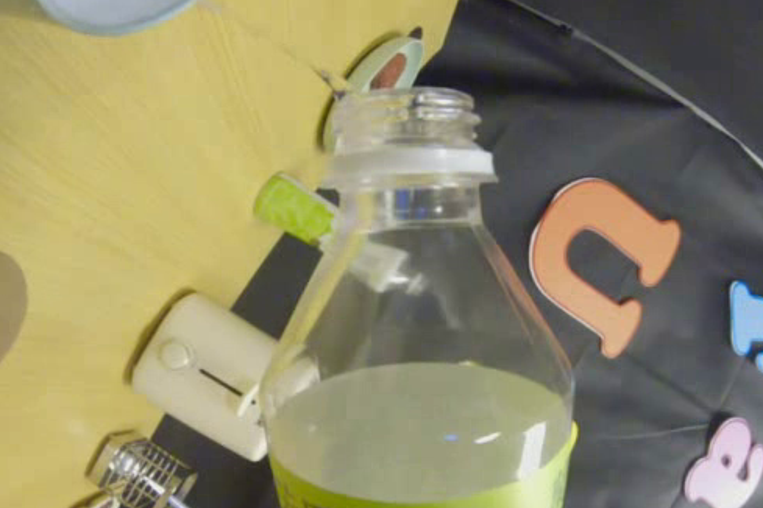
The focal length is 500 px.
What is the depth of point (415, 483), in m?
0.080
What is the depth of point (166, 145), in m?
0.366
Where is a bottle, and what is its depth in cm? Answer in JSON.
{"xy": [417, 382], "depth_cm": 8.5}
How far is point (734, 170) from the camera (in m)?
0.937
